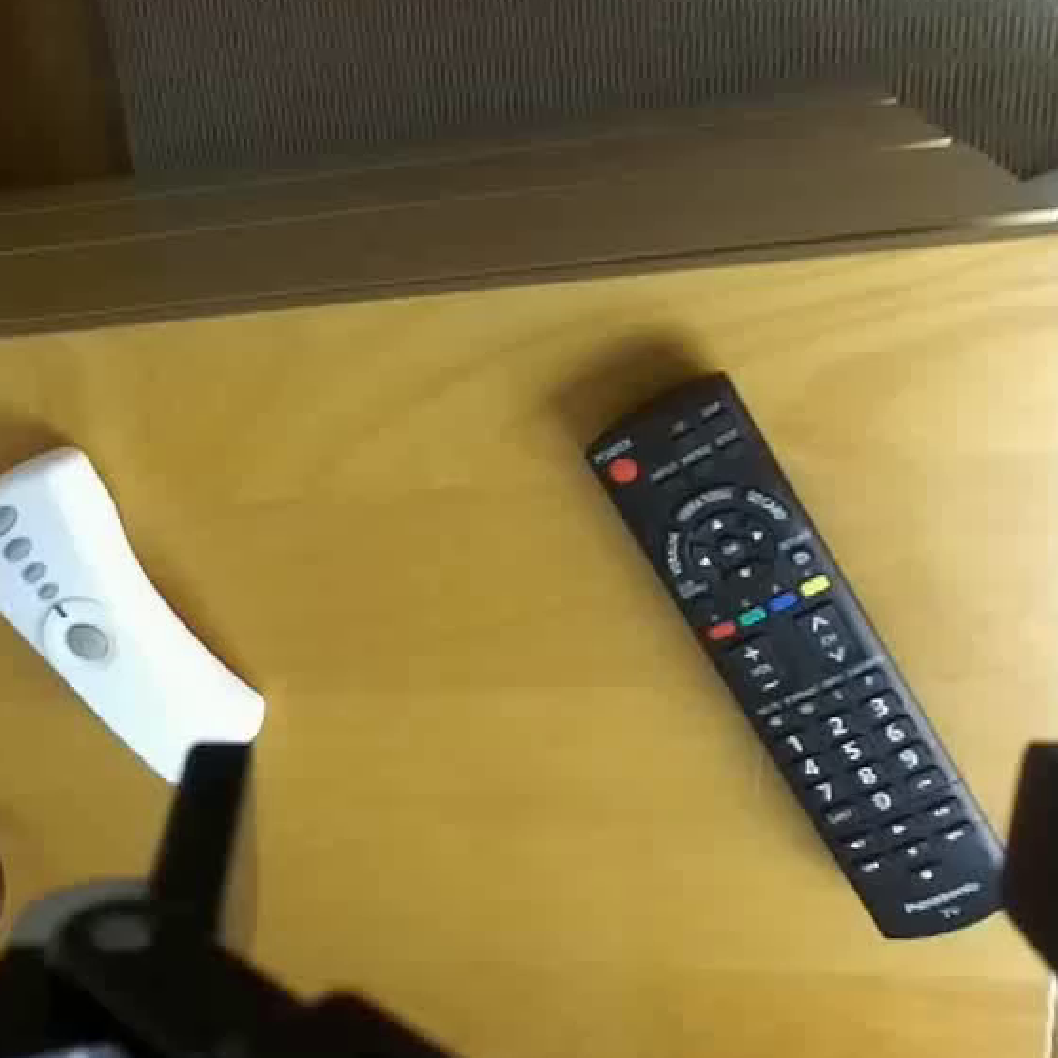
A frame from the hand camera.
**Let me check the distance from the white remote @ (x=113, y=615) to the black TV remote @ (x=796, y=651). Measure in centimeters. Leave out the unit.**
23.3

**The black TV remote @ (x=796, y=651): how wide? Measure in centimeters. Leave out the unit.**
4.9

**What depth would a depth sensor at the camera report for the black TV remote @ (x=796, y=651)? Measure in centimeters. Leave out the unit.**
45.5

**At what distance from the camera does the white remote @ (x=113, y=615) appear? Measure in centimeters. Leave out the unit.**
49.3

